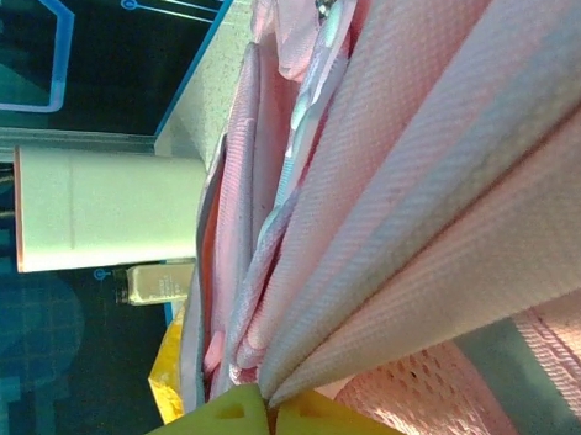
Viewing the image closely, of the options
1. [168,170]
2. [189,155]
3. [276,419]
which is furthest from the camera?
[189,155]

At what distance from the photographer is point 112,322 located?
28.73 inches

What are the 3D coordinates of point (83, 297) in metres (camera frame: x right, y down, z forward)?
(-0.319, 0.123, 0.721)

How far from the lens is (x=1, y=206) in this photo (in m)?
0.501

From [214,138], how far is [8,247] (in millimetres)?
388

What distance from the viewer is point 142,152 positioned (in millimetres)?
801

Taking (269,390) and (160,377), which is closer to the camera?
(269,390)

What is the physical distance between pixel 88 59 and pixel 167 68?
100 millimetres

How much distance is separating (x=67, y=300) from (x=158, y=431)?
2.357 feet

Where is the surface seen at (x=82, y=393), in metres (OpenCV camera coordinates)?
(-0.305, 0.258, 0.679)

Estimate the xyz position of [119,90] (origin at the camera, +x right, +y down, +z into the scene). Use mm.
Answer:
(-243, -179, 675)

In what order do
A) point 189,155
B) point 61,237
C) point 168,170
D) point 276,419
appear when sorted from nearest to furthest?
point 276,419
point 61,237
point 168,170
point 189,155

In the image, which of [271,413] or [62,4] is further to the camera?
[62,4]

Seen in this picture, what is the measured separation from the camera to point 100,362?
2.311 ft

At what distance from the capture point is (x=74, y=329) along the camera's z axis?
70.0 cm

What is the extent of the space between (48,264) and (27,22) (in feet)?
0.887

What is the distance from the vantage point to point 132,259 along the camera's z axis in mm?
524

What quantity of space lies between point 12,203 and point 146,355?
1.100ft

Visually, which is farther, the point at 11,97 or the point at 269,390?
the point at 11,97

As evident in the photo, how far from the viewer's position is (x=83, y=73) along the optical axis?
0.622m

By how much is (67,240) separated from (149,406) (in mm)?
356

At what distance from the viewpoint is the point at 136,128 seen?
0.787 m

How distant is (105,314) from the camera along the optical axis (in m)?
0.728
